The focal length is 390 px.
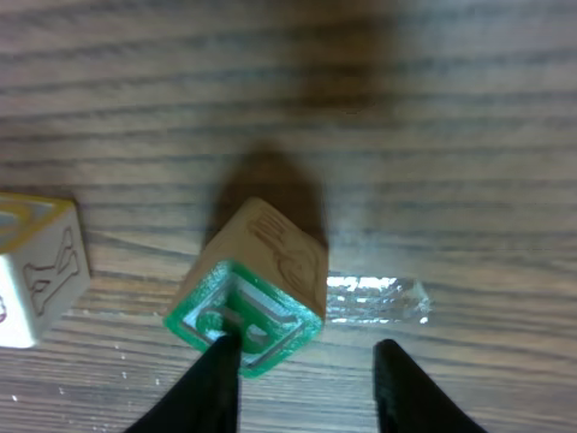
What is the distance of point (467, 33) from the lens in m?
0.086

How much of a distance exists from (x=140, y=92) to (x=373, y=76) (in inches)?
2.33

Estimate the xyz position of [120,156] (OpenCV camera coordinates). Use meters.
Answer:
(-0.046, -0.017, 0.112)

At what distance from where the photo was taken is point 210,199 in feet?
0.376

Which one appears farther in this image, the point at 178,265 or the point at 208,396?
the point at 178,265

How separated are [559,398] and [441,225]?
0.091 meters

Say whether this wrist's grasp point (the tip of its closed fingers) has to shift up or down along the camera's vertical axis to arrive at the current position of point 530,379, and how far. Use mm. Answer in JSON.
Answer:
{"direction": "down", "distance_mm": 24}

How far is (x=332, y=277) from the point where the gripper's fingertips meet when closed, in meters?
0.033

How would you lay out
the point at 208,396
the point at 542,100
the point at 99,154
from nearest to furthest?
1. the point at 208,396
2. the point at 542,100
3. the point at 99,154

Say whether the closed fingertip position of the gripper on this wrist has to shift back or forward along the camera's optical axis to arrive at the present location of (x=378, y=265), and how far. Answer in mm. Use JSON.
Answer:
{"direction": "forward", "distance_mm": 24}

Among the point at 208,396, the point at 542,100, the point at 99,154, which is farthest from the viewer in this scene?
the point at 99,154

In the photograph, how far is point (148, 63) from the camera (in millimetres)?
99

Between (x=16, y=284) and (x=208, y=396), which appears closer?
(x=208, y=396)

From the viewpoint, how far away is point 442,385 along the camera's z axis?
140mm

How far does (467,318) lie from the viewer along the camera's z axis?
0.124 metres

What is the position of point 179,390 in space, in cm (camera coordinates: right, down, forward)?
(-1.9, 3.0, 6.9)

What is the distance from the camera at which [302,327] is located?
0.092 m

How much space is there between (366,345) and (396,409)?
0.205ft

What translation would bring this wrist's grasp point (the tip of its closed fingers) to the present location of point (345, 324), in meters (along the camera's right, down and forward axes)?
(0.013, 0.002, 0.037)

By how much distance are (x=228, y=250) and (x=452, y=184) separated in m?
0.062

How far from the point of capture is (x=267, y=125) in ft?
0.336

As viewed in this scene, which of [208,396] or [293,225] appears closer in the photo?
[208,396]

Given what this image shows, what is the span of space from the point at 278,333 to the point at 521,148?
0.078 meters

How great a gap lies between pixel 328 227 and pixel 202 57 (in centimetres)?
5.6

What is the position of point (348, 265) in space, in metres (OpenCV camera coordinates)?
(0.019, 0.015, 0.120)

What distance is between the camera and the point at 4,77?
105mm

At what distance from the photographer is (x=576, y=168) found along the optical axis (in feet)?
0.318
